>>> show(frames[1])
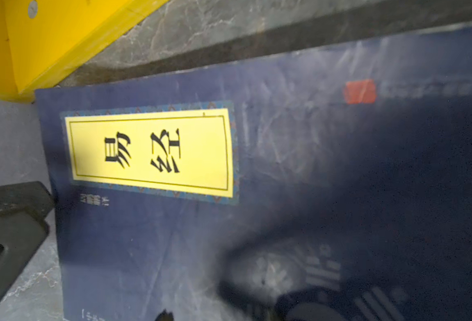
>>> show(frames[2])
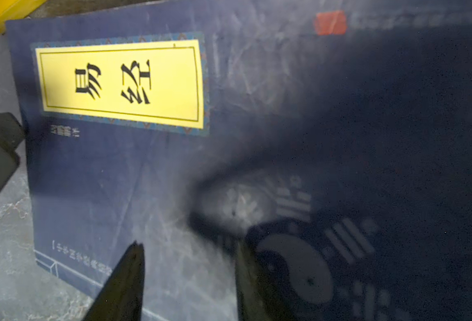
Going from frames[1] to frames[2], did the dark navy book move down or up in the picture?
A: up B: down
A: up
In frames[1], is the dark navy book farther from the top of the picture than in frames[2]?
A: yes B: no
A: yes
